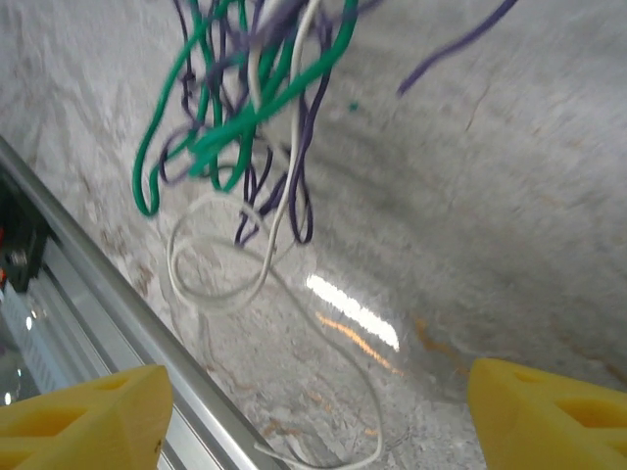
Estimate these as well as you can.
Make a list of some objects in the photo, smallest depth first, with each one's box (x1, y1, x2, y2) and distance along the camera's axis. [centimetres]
- purple cord: [397, 0, 517, 95], 12.3 cm
- white cord: [167, 0, 384, 470], 17.7 cm

